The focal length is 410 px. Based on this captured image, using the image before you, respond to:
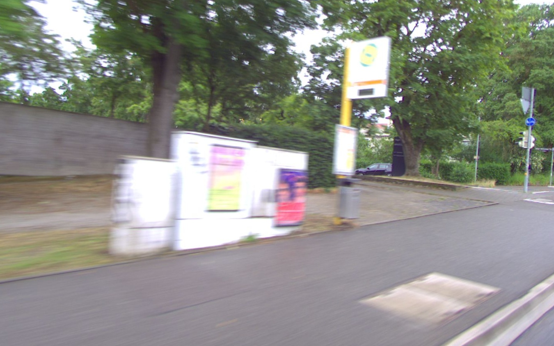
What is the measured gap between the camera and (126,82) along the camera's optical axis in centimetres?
2348

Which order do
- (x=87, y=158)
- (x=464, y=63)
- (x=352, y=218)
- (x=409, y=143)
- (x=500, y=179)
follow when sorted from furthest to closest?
(x=500, y=179) > (x=409, y=143) > (x=464, y=63) > (x=87, y=158) > (x=352, y=218)

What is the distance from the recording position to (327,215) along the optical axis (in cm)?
849

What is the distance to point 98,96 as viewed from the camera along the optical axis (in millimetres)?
23551

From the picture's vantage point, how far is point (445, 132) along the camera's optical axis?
1920 centimetres

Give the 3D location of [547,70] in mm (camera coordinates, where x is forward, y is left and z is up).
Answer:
(37598, -24096, 8833)

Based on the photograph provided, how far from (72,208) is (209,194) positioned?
11.9ft

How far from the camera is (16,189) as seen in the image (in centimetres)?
872

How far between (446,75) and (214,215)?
18.0m

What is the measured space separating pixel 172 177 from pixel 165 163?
19 centimetres

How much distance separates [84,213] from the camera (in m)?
7.22

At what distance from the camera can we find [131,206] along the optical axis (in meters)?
4.73

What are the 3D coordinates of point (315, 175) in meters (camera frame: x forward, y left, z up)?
(13.15, -1.23, -0.08)

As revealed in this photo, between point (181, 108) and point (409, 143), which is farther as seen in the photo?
point (181, 108)

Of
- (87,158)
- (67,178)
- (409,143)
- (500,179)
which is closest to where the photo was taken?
(67,178)

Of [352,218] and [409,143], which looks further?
[409,143]

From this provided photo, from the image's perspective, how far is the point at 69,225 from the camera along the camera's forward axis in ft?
20.7

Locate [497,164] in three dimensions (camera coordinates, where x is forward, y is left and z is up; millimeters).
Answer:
(34407, -17976, 698)

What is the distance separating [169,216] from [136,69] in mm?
7306

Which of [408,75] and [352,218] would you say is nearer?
[352,218]

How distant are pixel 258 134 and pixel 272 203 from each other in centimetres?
526

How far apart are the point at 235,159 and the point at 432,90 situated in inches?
646

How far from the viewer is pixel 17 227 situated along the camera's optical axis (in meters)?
5.92
